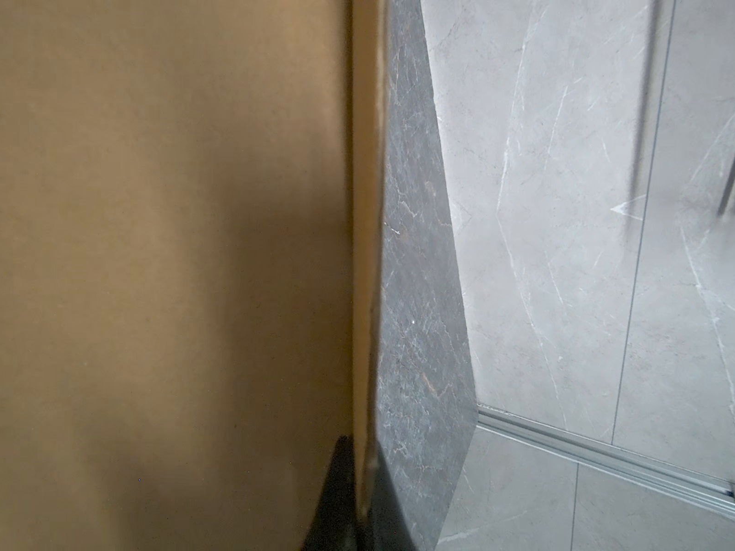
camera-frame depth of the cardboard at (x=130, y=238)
~0.075 metres
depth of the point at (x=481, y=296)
~0.554 metres
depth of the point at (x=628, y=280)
~0.421 metres
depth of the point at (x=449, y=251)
~0.468 metres
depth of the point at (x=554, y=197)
~0.417 metres
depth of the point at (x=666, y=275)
~0.397 metres
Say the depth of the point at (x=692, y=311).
~0.402 metres
